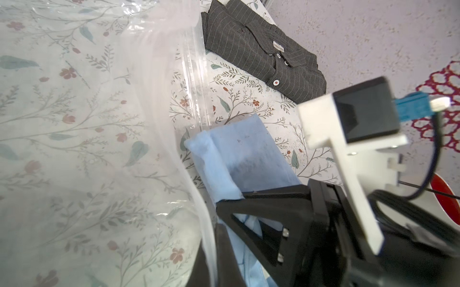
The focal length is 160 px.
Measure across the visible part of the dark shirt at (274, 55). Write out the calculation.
True size ≈ 31.0 cm
Endpoints: (204, 13), (325, 86)
Apparent size = √((325 − 204)² + (86 − 13)²) = 141 px
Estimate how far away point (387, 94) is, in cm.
7.8
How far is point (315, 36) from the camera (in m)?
0.455
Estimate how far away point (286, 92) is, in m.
0.337
